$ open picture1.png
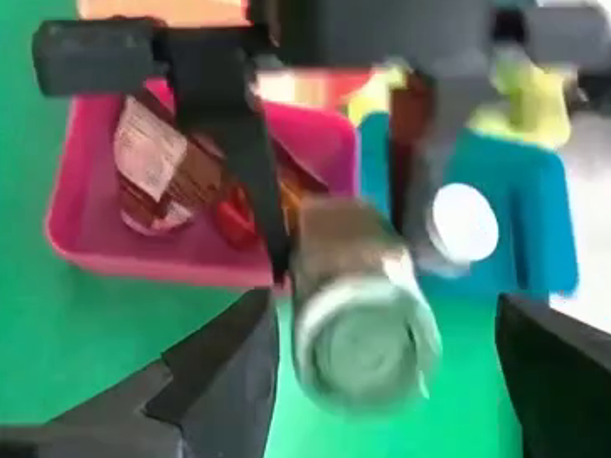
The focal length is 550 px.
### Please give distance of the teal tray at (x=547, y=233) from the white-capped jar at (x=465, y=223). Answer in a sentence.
Measured point to point, the teal tray at (x=547, y=233) and the white-capped jar at (x=465, y=223) are 149 mm apart.

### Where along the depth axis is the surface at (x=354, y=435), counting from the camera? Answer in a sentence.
Looking through the camera, the surface at (x=354, y=435) is about 385 mm away.

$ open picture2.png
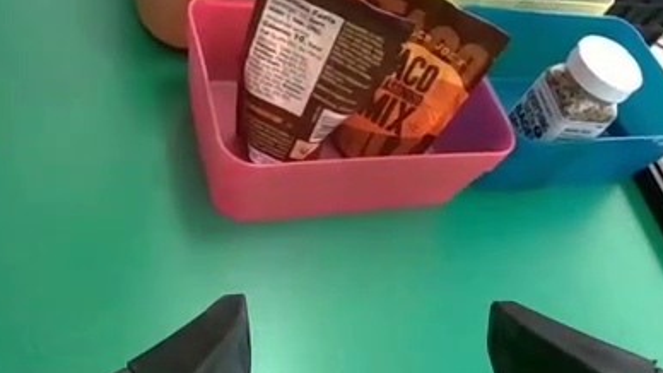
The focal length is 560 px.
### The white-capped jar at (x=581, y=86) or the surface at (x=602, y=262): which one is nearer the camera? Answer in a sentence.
Checking the white-capped jar at (x=581, y=86) against the surface at (x=602, y=262), the one with less depth is the white-capped jar at (x=581, y=86).

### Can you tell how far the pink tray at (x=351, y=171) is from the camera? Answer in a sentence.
The photo places the pink tray at (x=351, y=171) at a depth of 301 mm.

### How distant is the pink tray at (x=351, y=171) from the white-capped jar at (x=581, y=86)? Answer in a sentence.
The vector from the white-capped jar at (x=581, y=86) to the pink tray at (x=351, y=171) has a length of 158 mm.

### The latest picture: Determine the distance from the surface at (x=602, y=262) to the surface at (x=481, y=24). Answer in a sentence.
The 3D distance between the surface at (x=602, y=262) and the surface at (x=481, y=24) comes to 212 mm.

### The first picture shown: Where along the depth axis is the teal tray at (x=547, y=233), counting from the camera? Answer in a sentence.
The scene depth at the teal tray at (x=547, y=233) is 444 mm.

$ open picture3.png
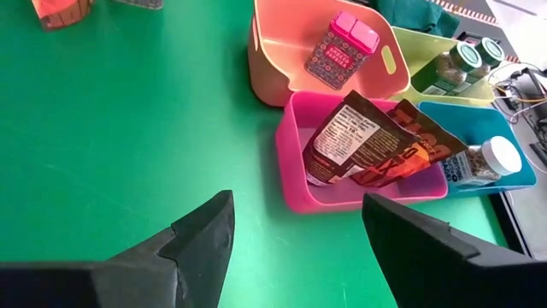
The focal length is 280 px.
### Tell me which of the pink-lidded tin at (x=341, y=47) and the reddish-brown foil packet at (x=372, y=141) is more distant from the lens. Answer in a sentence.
Of the pink-lidded tin at (x=341, y=47) and the reddish-brown foil packet at (x=372, y=141), the more remote from the camera is the pink-lidded tin.

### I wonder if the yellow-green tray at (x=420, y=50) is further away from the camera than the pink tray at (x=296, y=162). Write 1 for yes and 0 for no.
1

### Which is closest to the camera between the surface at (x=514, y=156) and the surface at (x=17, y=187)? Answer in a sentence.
Between the surface at (x=514, y=156) and the surface at (x=17, y=187), the one more in the foreground is the surface at (x=17, y=187).

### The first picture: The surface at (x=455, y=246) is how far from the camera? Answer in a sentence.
The camera's distance to the surface at (x=455, y=246) comes out to 330 mm.

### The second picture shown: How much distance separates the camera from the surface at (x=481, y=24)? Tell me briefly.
The surface at (x=481, y=24) is at a depth of 296 mm.

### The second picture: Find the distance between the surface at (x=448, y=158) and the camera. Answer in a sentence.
The distance from the camera to the surface at (x=448, y=158) is 318 mm.

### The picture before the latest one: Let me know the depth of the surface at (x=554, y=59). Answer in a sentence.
From the look of it, the surface at (x=554, y=59) is 479 mm from the camera.

